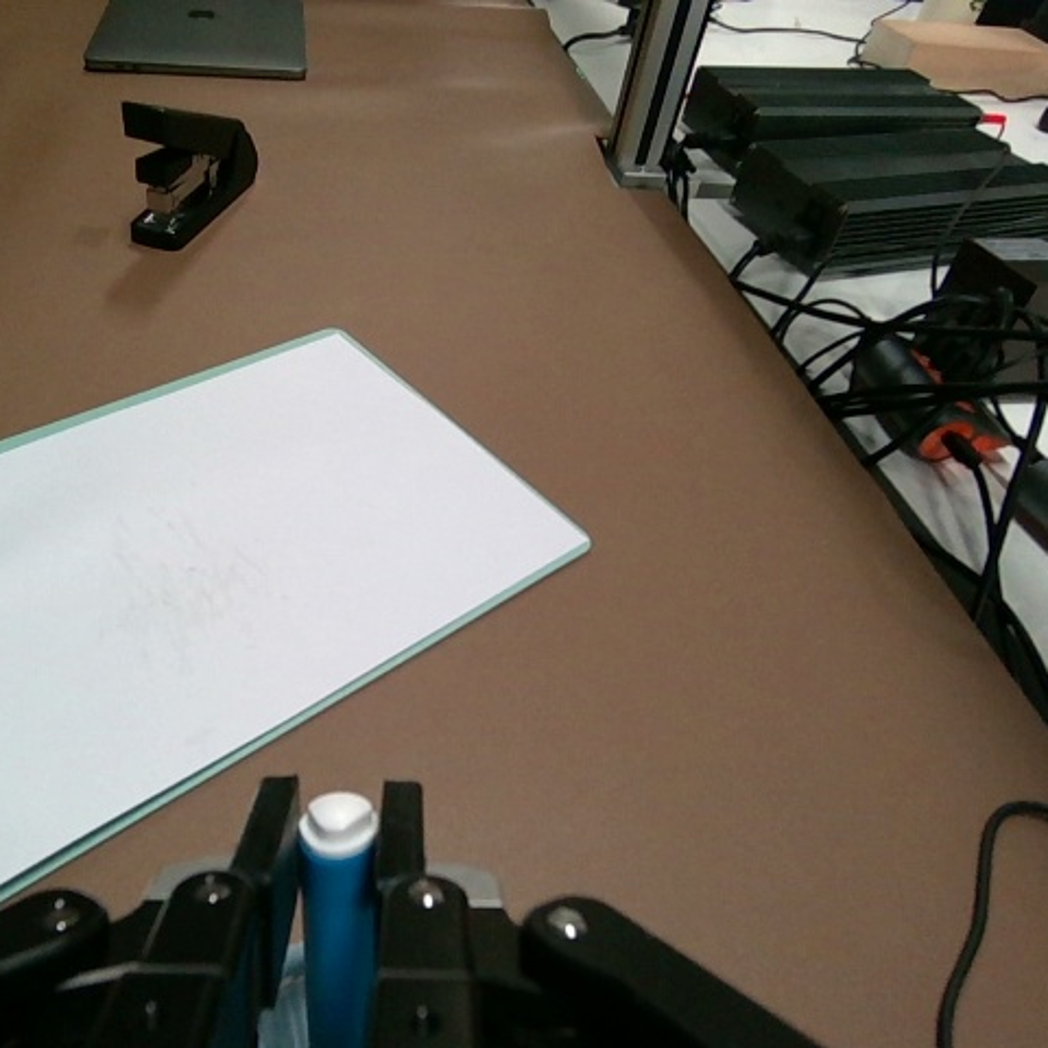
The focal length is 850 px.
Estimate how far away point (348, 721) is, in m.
0.332
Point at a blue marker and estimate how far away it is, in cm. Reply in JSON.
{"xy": [339, 819], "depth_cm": 14.0}
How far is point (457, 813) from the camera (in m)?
0.310
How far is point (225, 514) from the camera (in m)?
0.403
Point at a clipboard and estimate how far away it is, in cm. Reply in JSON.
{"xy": [149, 579], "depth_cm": 37.1}
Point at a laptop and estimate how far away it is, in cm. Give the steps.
Pixel: (212, 38)
Edges: (90, 39), (304, 39)
Size in pixels = 304 − 90 = 214 px
Real size ≈ 21.5 cm
Distance from the camera = focal length × real size ÷ size in pixels = 850 × 21.5 ÷ 214 = 85.4 cm
